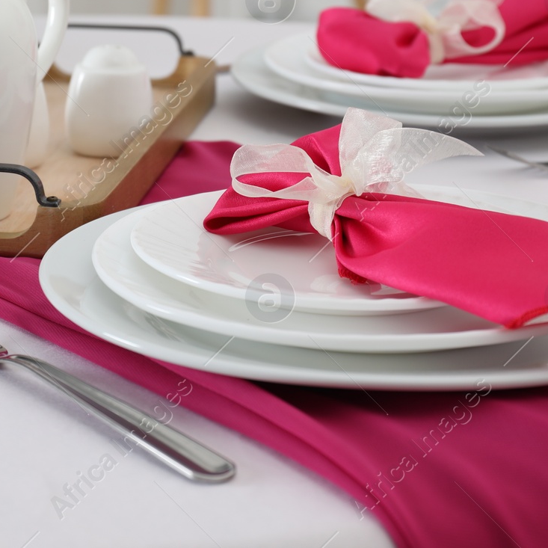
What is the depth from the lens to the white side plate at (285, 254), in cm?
59.5
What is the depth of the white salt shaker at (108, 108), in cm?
90.4
